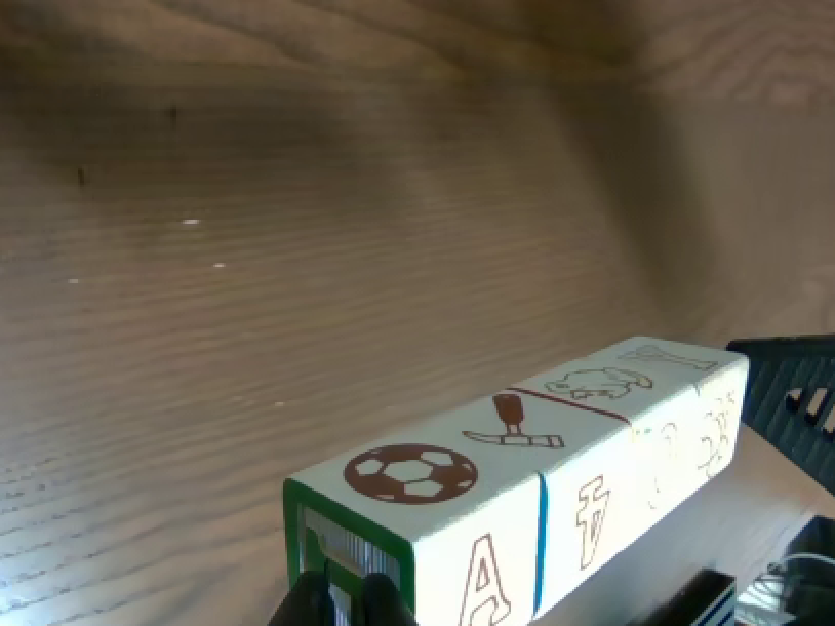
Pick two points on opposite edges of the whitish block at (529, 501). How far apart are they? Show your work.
Physical span ≈ 3.7 cm
Edges: (489, 399), (566, 592)
Apparent span = √((566 − 489)² + (592 − 399)²) = 208 px
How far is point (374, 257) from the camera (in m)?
0.281
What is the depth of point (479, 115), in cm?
31.3
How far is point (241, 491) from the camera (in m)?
0.252
